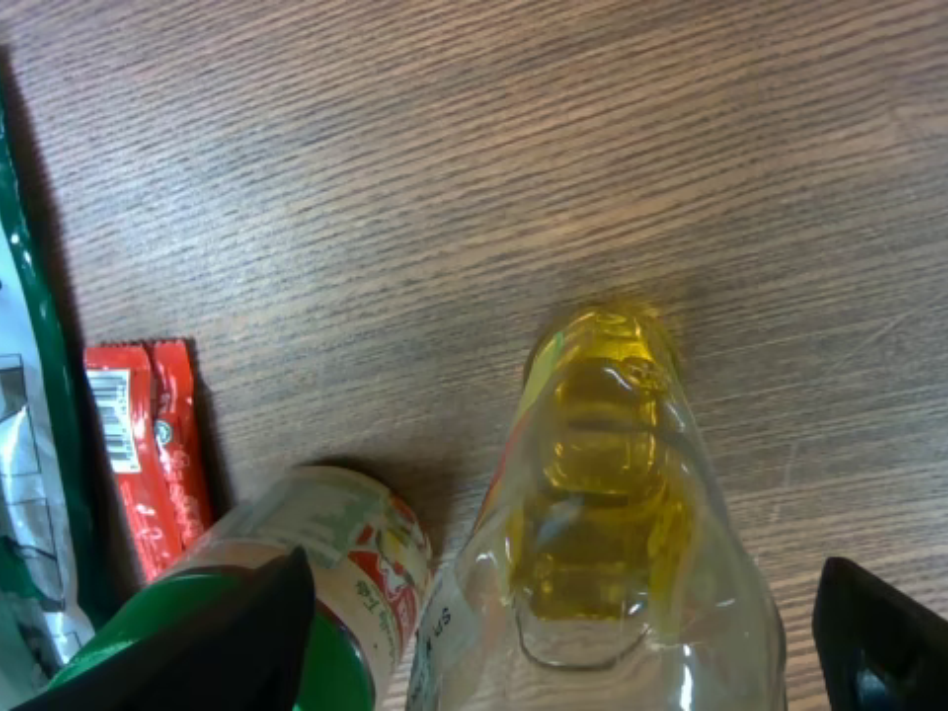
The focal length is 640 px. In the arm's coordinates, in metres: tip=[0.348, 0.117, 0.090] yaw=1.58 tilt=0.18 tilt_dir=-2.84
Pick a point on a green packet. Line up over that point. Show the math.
Green packet: pixel (8, 437)
Going straight down, the gripper lands at: (581, 385)
Error right in the image ≈ -0.175 m
Error up in the image ≈ -0.017 m
Image right, in the arm's axes = (cos(yaw), sin(yaw)) = (cos(1.58), sin(1.58)) = (-0.009, 1.000)
Image up, in the arm's axes = (-sin(yaw), cos(yaw)) = (-1.000, -0.009)
Move = error right × image right + error up × image up = -0.175 × (-0.009, 1.000) + (-0.017) × (-1.000, -0.009) = (0.019, -0.175) m
New position = tip + move = (0.348, 0.117) + (0.019, -0.175) = (0.367, -0.058) m
Length of the move = √(0.019² + (-0.175)²) = 0.176 m
Lined up before the move (within 0.02 m)? 0.176 ≥ 0.02, so no
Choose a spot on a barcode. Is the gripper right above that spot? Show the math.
Barcode: pixel (109, 382)
Going straight down, the gripper lands at: (581, 385)
Error right in the image ≈ -0.146 m
Error up in the image ≈ -0.001 m
Image right, in the arm's axes = (cos(yaw), sin(yaw)) = (cos(1.58), sin(1.58)) = (-0.009, 1.000)
Image up, in the arm's axes = (-sin(yaw), cos(yaw)) = (-1.000, -0.009)
Move = error right × image right + error up × image up = -0.146 × (-0.009, 1.000) + (-0.001) × (-1.000, -0.009) = (0.002, -0.146) m
New position = tip + move = (0.348, 0.117) + (0.002, -0.146) = (0.350, -0.029) m
Length of the move = √(0.002² + (-0.146)²) = 0.146 m
Lined up (within 0.02 m)? 0.146 ≥ 0.02, so no
